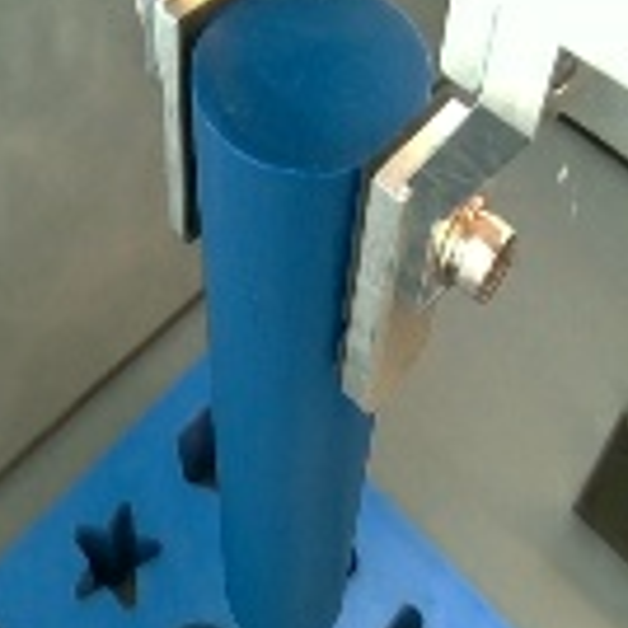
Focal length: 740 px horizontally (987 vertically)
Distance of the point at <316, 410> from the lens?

around 5.7 in

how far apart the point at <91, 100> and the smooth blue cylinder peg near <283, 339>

around 14.4 in

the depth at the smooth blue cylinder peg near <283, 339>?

around 5.3 in

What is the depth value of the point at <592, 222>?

around 22.7 in

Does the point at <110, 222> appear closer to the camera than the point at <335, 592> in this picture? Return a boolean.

false

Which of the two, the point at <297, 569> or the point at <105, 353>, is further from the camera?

the point at <105, 353>

